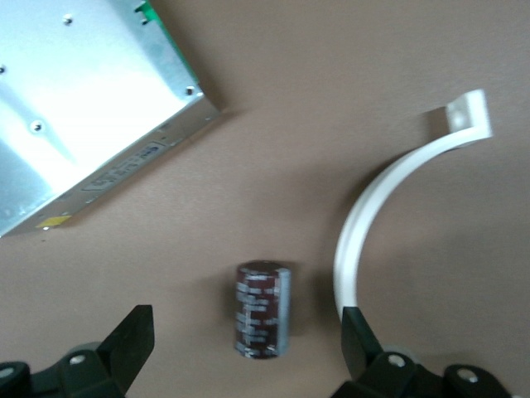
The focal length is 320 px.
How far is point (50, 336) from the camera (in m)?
0.205
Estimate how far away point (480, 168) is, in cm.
18.2
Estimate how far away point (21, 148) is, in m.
0.159
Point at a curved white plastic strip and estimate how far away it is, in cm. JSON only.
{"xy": [466, 112], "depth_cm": 16.2}
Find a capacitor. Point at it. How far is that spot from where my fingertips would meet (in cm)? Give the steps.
Where the fingertips would meet: at (247, 324), depth ≈ 16.4 cm
Capacitor: at (263, 281), depth ≈ 16.6 cm
Forward = object depth - fingertip depth = 16.6 - 16.4 = 0.2 cm
Right of the fingertips ≈ 0.8 cm
Down from the fingertips ≈ -2.2 cm
Distance = √(forward² + right² + down²) = √(0.2² + 0.8² + (-2.2)²) = 2.3 cm
